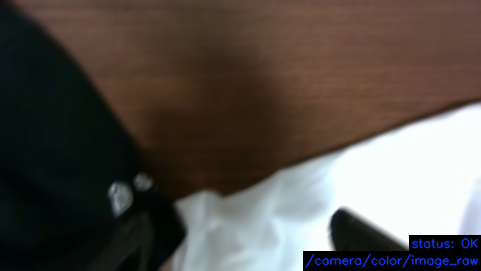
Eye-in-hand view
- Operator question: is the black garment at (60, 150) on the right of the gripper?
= No.
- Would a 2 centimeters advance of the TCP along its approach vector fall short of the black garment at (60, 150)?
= Yes.
